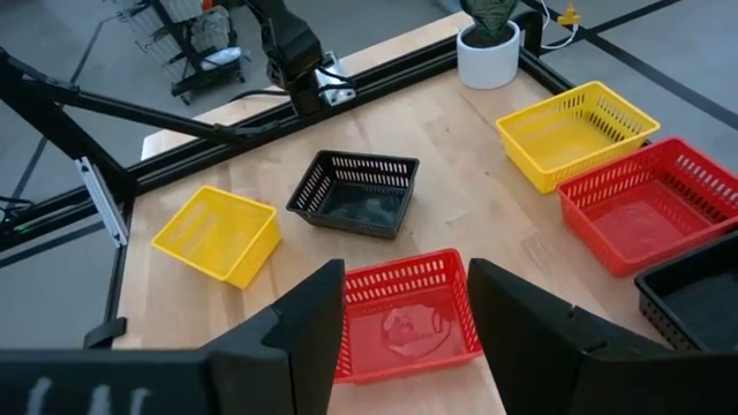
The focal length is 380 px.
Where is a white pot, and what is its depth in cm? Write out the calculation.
Location: (488, 63)
Opposite edges: (457, 54), (518, 54)
Size in pixels = 518 - 457 = 61 px
True size ≈ 9.5 cm
Distance from the camera = focal length * true size / size in pixels = 380 * 9.5 / 61 = 59.2 cm
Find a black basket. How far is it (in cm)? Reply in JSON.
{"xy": [352, 195], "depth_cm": 54.7}
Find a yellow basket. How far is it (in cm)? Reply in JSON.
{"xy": [580, 128], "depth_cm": 51.2}
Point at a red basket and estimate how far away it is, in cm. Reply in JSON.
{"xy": [649, 205], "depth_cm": 42.2}
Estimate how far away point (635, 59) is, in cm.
175.3
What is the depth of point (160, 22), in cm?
227.2
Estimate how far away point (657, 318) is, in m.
0.33
